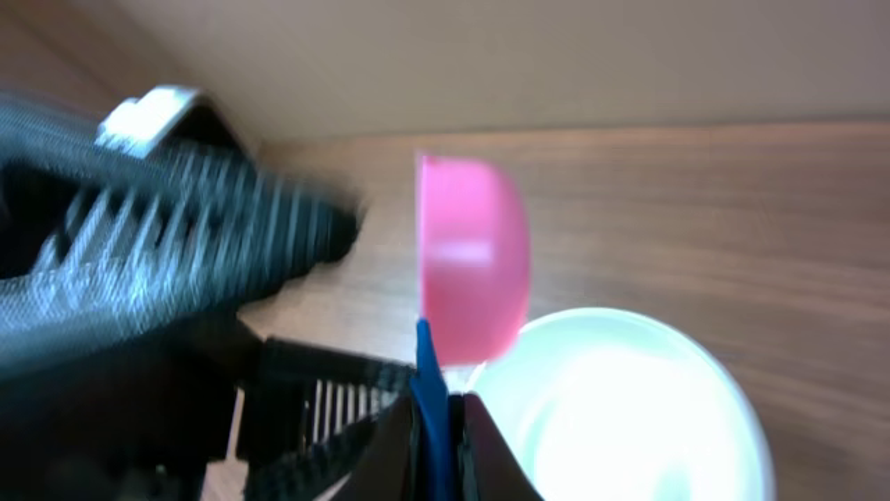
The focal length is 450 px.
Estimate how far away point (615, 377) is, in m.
0.32
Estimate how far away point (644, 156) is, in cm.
45.6
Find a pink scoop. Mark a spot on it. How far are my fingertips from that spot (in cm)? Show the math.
Where the fingertips would meet: at (439, 415), depth ≈ 9.5 cm
Pink scoop: at (470, 213), depth ≈ 12.4 cm
Forward = object depth - fingertip depth = 12.4 - 9.5 = 2.9 cm
Right of the fingertips ≈ 0.8 cm
Down from the fingertips ≈ -4.5 cm
Total distance = √(forward² + right² + down²) = √(2.9² + 0.8² + (-4.5)²) = 5.4 cm
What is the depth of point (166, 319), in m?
0.07
